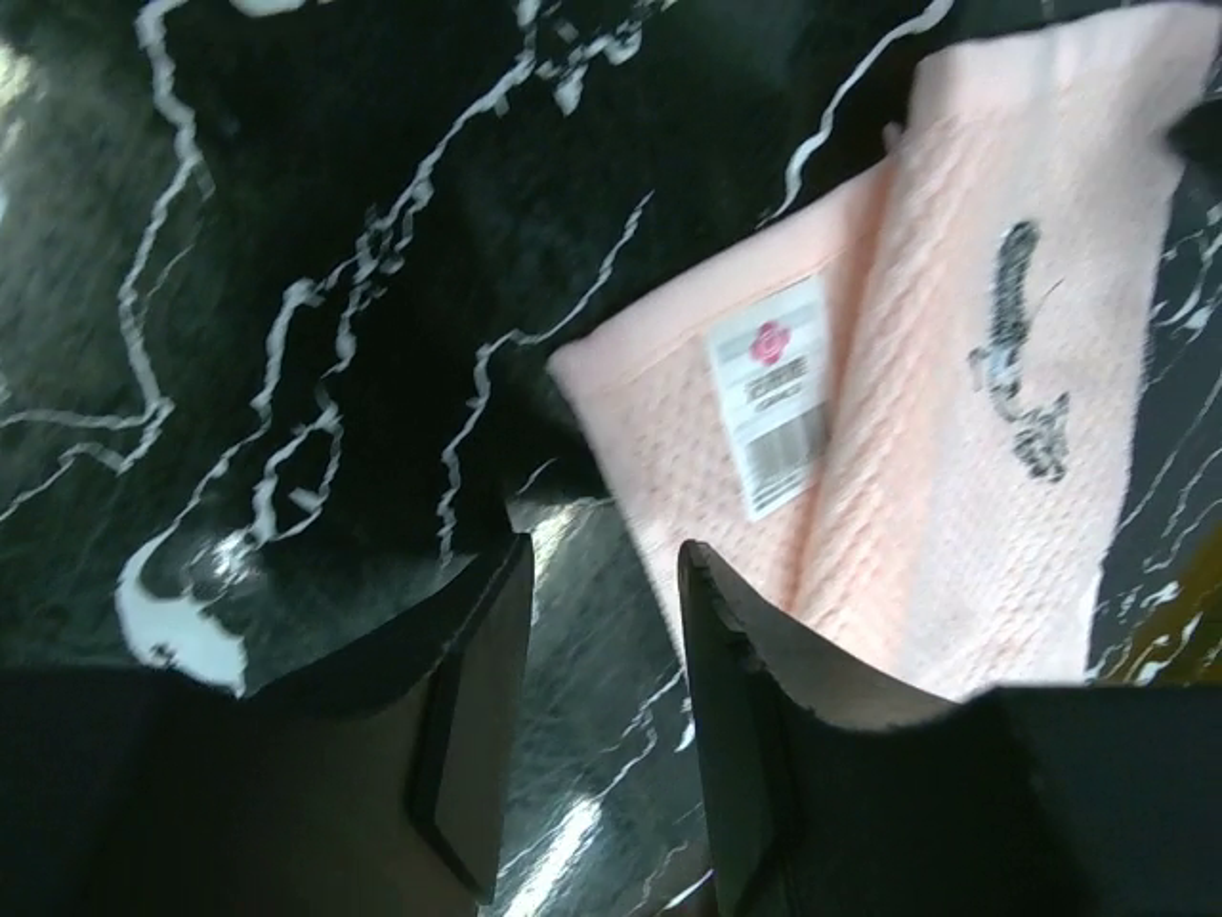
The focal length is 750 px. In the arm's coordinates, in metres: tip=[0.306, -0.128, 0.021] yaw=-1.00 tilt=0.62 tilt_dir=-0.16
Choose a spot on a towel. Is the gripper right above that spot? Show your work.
Towel: pixel (965, 291)
Spot straight below the gripper: (577, 531)
Error right in the image ≈ 0.090 m
Error up in the image ≈ 0.048 m
Image right, in the arm's axes = (cos(yaw), sin(yaw)) = (cos(-1.00), sin(-1.00)) = (0.540, -0.841)
Image up, in the arm's axes = (-sin(yaw), cos(yaw)) = (0.841, 0.540)
Move = error right × image right + error up × image up = 0.090 × (0.540, -0.841) + 0.048 × (0.841, 0.540) = (0.089, -0.050) m
Goal = tip + move = (0.306, -0.128) + (0.089, -0.050) = (0.395, -0.178) m
Length of the move = √(0.089² + (-0.050)²) = 0.102 m
Lined up (within 0.02 m)? 0.102 ≥ 0.02, so no
